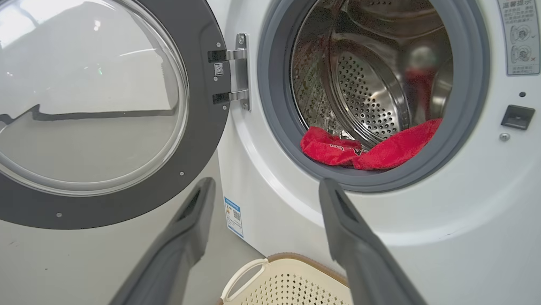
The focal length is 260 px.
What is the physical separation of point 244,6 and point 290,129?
225 mm

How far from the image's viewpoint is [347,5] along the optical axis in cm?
61.3

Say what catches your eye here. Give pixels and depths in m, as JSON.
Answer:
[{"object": "door", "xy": [67, 83], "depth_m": 0.327}, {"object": "basket", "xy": [280, 294], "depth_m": 0.525}, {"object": "red clothes", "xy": [388, 153], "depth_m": 0.397}]

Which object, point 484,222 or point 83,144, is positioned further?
point 83,144

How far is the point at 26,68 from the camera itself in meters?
0.294

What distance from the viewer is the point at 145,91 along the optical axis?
0.388m

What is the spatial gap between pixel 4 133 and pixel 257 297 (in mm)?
461

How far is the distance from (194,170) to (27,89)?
26.9 cm

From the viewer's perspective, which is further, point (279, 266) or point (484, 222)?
point (279, 266)

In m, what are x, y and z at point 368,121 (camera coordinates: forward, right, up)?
(0.716, 0.265, 0.083)

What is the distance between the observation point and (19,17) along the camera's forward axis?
27.2 cm

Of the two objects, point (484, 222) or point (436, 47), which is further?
point (436, 47)

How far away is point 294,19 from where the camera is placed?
0.411 m

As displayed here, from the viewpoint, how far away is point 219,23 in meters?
0.452

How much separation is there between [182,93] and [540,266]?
1.605 ft

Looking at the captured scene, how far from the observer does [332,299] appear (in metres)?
0.475

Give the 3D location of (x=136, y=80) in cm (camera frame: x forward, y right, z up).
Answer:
(37.4, -19.9, 10.7)

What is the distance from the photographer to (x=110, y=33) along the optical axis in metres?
0.331
